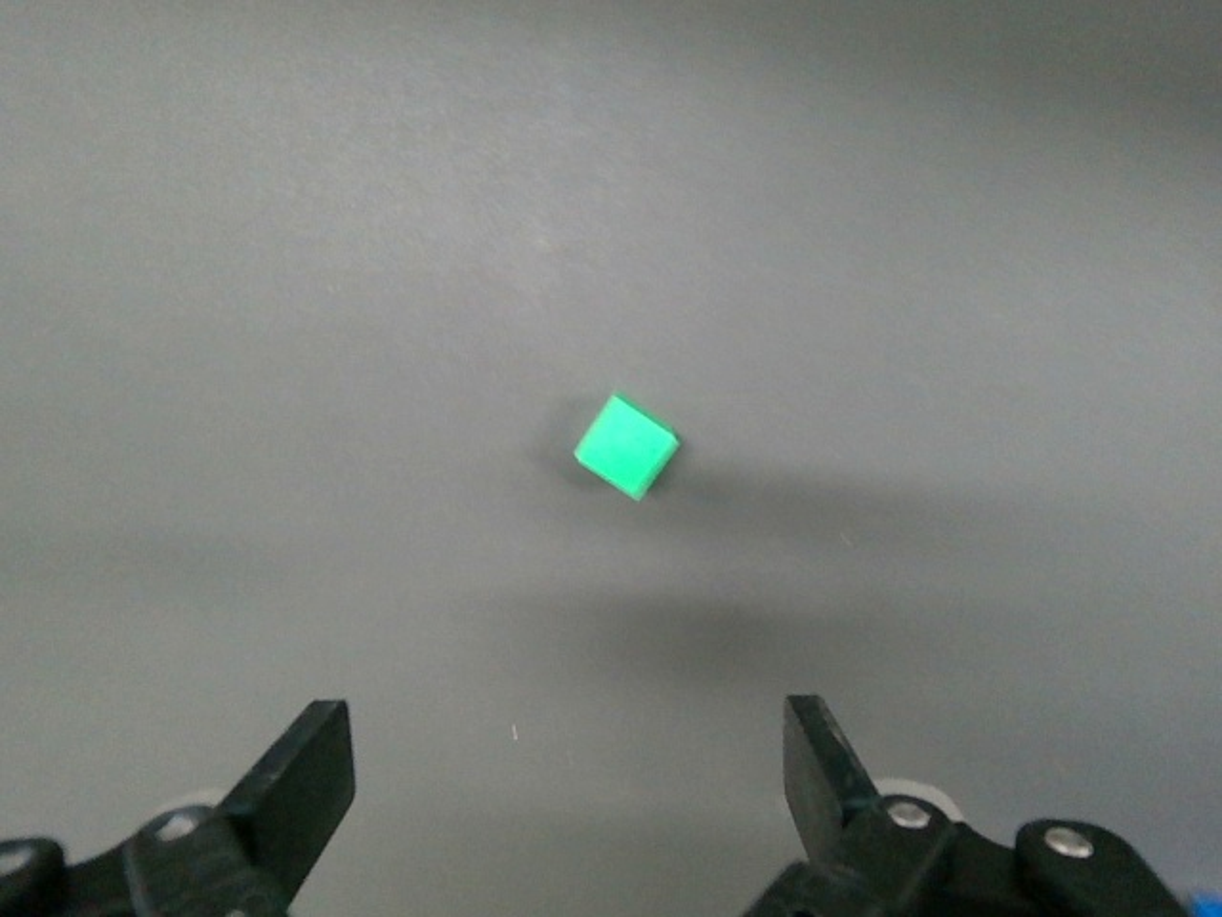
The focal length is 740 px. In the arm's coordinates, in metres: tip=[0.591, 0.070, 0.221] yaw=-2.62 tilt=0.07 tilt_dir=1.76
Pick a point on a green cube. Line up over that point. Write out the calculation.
Green cube: at (625, 447)
Spot straight below the gripper: (608, 516)
Gap right in the image ≈ 0.010 m
Gap up in the image ≈ 0.040 m
Image right, in the arm's axes = (cos(yaw), sin(yaw)) = (cos(-2.62), sin(-2.62)) = (-0.867, -0.498)
Image up, in the arm's axes = (-sin(yaw), cos(yaw)) = (0.498, -0.867)
Move = gap right × image right + gap up × image up = 0.010 × (-0.867, -0.498) + 0.040 × (0.498, -0.867) = (0.011, -0.040) m
New position = tip + move = (0.591, 0.070) + (0.011, -0.040) = (0.602, 0.030) m
Distance to move = √(0.011² + (-0.040)²) = 0.041 m
Lined up to begin with (within 0.02 m)? 0.041 ≥ 0.02, so no
